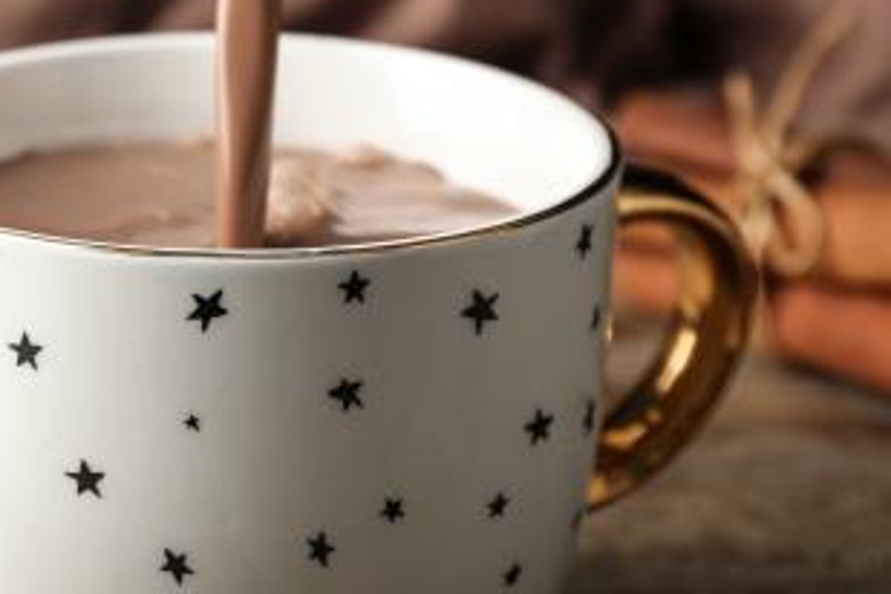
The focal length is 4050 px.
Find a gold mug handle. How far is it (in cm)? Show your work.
Pixel: (687, 335)
Edge pixels: (635, 488), (707, 200)
Span in the image = sqrt((707 - 635)^2 + (488 - 200)^2) = 297 px
True span ≈ 3.6 cm
Depth = focal length * true span / span in the image = 4050 * 3.6 / 297 = 49.1 cm
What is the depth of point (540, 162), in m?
0.476
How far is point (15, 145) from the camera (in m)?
0.494
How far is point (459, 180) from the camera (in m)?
0.489
